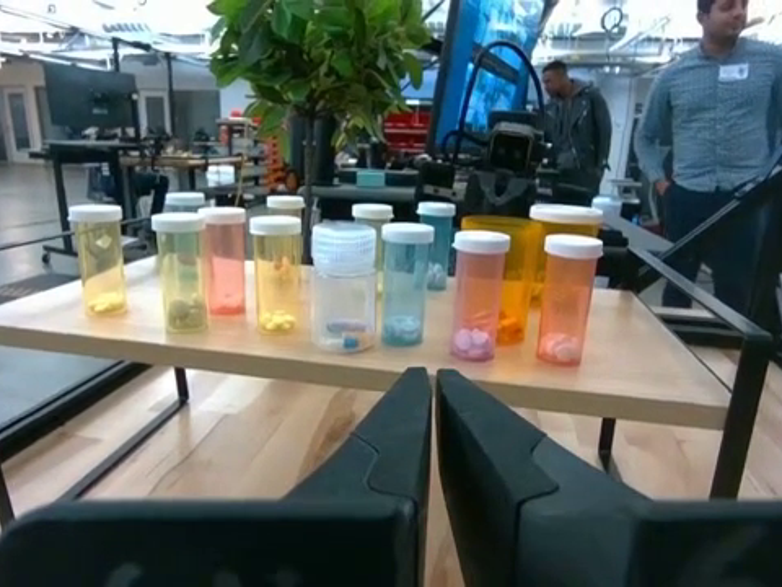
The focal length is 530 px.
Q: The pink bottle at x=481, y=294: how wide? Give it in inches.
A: 0.9 in
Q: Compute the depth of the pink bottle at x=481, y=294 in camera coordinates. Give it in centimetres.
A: 26.1 cm
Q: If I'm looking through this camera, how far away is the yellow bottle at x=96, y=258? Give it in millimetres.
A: 301 mm
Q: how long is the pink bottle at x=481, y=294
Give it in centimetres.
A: 6.6 cm
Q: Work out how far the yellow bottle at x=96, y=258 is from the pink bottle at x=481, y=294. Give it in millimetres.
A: 218 mm
